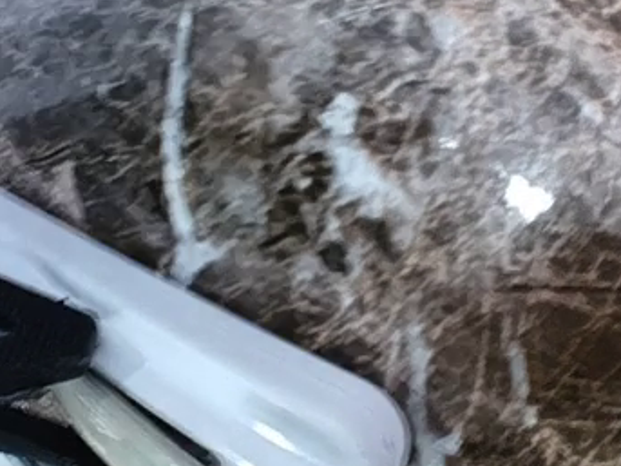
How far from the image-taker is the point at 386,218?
8.7 cm

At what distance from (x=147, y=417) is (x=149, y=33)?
0.07 meters

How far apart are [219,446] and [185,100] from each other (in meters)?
0.06

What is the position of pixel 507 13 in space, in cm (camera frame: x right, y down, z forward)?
(2.3, -2.4, 6.6)

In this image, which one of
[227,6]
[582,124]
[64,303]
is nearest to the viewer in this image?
[582,124]

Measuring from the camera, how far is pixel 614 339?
73 mm

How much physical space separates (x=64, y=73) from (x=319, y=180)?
6.4cm

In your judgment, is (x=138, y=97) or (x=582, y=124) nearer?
(x=582, y=124)

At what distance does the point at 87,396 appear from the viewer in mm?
113

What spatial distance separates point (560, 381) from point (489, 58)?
4.4 cm

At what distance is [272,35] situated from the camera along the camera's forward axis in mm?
86

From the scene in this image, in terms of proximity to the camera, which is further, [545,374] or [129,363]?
[129,363]

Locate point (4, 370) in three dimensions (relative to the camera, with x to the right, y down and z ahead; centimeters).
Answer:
(-5.2, 2.4, 9.6)

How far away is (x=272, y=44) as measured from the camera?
0.09m

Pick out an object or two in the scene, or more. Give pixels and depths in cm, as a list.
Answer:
- remote (247, 394): 9.6 cm

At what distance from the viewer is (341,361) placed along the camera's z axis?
0.10 m

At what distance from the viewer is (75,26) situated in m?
0.11

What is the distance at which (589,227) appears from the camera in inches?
2.77
